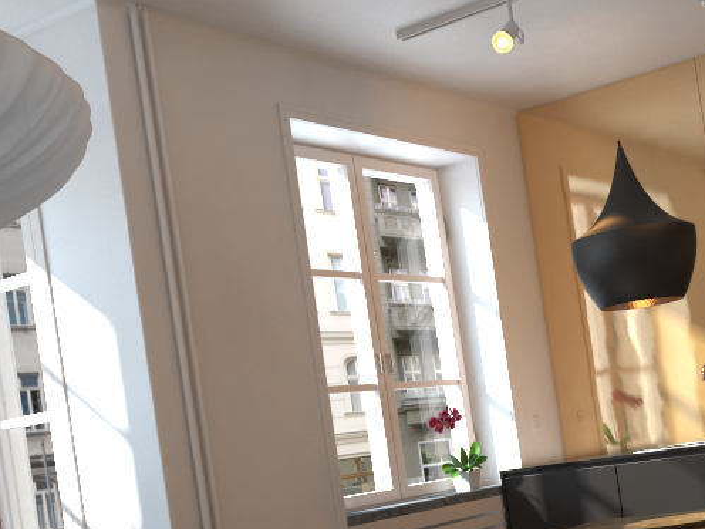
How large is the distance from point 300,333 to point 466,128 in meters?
1.83

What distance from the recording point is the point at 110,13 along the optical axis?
4.79m

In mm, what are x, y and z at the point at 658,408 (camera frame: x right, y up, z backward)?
(1575, -732, -6340)

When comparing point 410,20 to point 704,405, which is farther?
point 704,405

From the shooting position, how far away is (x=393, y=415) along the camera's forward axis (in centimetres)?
596

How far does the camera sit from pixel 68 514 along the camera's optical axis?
15.7ft

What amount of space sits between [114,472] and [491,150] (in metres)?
2.92

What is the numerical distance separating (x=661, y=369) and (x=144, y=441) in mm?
2935

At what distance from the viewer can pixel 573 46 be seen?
5.92 meters

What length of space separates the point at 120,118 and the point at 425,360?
4900 cm

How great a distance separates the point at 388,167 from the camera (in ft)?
20.8

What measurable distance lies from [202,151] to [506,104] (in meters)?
2.29

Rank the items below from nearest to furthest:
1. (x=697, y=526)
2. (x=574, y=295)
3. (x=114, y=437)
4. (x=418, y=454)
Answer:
1. (x=697, y=526)
2. (x=114, y=437)
3. (x=574, y=295)
4. (x=418, y=454)

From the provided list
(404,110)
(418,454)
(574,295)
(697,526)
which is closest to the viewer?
(697,526)

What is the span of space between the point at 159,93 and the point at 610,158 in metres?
2.68

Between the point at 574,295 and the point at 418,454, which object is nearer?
the point at 574,295

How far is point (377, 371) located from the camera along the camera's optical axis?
5939 mm

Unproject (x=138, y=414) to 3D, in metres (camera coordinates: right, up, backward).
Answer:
(-0.76, -0.54, -4.58)

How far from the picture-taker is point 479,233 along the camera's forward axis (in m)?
6.52

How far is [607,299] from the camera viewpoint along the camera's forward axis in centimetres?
399

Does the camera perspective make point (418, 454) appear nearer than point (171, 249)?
No

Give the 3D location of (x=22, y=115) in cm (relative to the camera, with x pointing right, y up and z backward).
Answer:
(-44, 20, -182)

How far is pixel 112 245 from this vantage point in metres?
4.68
